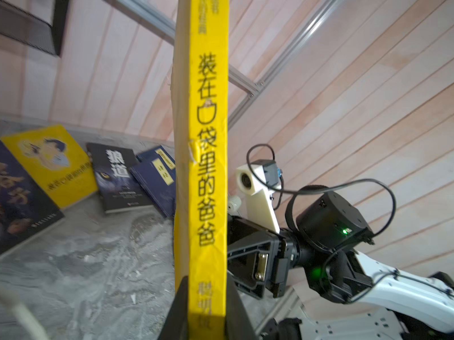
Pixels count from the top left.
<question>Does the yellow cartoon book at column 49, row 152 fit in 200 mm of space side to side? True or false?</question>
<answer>true</answer>
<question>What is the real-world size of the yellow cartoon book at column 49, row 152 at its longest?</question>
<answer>208 mm</answer>
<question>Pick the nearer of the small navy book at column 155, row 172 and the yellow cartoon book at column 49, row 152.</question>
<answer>the yellow cartoon book</answer>
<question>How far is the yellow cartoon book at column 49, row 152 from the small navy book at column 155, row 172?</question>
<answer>273 mm</answer>
